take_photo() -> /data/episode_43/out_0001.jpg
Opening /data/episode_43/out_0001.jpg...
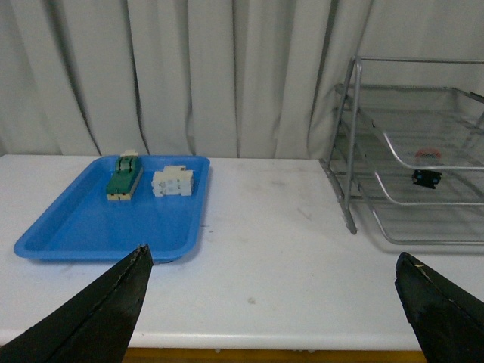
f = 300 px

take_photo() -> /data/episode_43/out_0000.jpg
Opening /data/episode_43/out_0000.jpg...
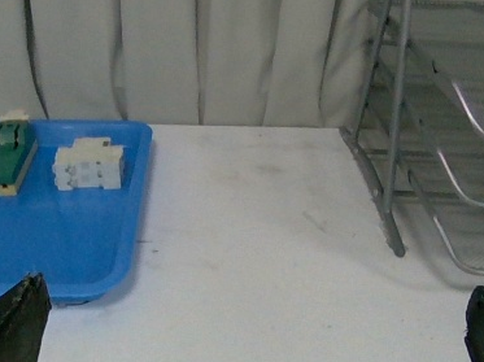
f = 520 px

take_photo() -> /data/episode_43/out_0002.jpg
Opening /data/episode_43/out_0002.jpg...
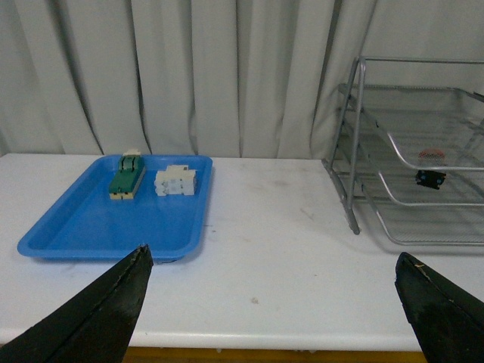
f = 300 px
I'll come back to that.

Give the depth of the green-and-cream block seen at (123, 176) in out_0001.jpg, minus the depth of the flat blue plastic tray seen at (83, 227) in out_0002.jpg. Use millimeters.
91
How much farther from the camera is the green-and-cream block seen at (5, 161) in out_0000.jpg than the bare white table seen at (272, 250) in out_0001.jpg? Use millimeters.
128
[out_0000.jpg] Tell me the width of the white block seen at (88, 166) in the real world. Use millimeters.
78
